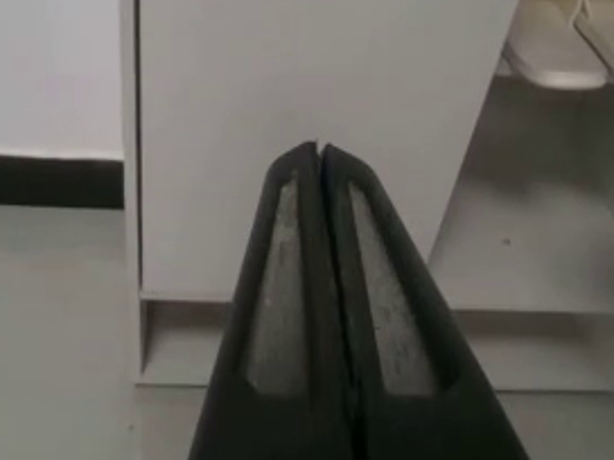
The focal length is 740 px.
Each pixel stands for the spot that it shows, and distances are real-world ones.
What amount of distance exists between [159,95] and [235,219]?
0.130 metres

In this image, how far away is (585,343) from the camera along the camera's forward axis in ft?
2.898

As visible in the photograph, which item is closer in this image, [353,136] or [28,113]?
[353,136]

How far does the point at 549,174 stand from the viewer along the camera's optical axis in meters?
0.878

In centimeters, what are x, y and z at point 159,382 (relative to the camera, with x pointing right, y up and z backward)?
(-15.3, -15.4, -75.0)

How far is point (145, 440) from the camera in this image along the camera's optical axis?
722 millimetres

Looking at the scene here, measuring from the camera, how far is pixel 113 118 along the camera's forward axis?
0.854 m

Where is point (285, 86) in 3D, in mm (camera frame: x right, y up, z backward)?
(-16, 100, -509)

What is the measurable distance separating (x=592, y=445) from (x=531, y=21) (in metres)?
0.450

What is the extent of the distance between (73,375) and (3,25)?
14.94 inches

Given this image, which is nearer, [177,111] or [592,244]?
[177,111]

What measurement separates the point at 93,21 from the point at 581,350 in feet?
2.172

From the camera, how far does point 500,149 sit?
894mm

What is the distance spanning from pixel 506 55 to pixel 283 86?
0.715ft

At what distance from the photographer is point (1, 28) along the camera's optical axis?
0.763m

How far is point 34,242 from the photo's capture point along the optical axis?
867mm

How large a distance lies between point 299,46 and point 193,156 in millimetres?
116

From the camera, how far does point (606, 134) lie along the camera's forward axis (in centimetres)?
86.6

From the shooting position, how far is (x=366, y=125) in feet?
1.783

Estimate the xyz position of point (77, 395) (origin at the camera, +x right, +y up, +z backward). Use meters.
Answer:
(-0.235, -0.168, -0.743)
